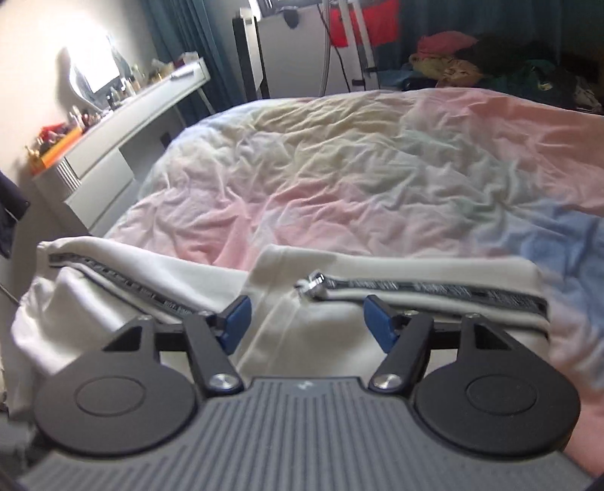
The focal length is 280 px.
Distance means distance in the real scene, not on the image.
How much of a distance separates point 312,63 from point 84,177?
1361mm

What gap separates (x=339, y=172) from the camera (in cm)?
38.8

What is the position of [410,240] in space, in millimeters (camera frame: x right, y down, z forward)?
(109, 5, 286)

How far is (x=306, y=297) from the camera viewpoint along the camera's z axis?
221 millimetres

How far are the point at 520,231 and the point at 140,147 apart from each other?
196.3cm

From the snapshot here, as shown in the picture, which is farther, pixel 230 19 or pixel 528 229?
pixel 230 19

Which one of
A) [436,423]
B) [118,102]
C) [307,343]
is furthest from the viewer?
[118,102]

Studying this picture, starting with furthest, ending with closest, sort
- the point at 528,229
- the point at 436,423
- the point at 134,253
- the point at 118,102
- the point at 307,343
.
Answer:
1. the point at 118,102
2. the point at 134,253
3. the point at 528,229
4. the point at 307,343
5. the point at 436,423

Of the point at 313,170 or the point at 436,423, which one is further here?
the point at 313,170

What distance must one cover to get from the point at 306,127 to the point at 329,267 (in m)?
0.334

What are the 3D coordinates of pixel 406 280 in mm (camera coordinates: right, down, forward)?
(76, 35, 207)

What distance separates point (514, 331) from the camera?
140 mm

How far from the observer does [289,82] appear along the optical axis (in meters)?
1.582

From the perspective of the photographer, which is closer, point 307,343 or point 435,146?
point 307,343

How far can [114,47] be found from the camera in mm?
1158

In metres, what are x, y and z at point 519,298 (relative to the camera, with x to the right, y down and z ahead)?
(0.147, 0.044, 0.152)

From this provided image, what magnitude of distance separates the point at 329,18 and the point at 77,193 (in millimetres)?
1247

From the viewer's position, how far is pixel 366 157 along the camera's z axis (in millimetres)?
394

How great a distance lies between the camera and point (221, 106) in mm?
1737

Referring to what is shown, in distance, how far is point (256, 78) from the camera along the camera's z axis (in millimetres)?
966

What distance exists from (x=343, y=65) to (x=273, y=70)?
22.55 inches

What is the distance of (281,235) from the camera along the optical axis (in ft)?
1.098

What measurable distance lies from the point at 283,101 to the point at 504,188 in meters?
0.479
